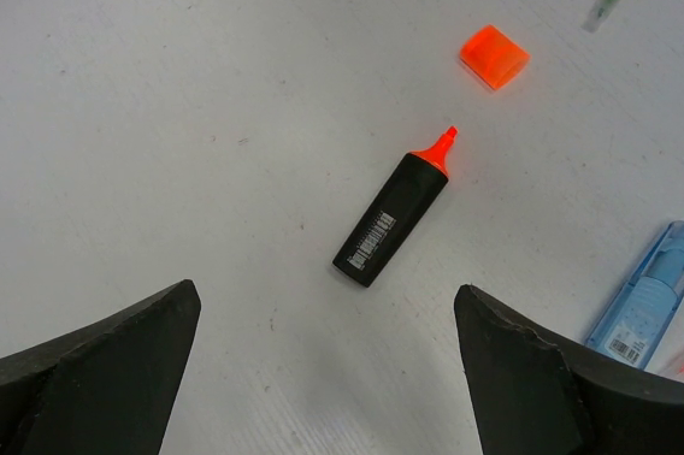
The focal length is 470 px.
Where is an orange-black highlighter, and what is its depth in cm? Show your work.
Location: (418, 179)
Edge pixels: (348, 274), (455, 129)
Size in the image = √((455 − 348)² + (274 − 129)²) = 180 px
Physical size ≈ 9.9 cm
Distance from the camera = focal length × physical size ÷ size in the image = 470 × 9.9 ÷ 180 = 25.9 cm
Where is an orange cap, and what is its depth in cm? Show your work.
Location: (490, 53)
Edge pixels: (472, 36), (515, 75)
Size in the image = √((515 − 472)² + (75 − 36)²) = 58 px
Physical size ≈ 3.3 cm
Distance from the camera = focal length × physical size ÷ size in the image = 470 × 3.3 ÷ 58 = 26.7 cm
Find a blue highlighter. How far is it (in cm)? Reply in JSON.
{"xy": [631, 326], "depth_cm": 22.0}
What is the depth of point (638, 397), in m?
0.064
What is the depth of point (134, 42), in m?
0.315
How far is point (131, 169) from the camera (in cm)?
29.1
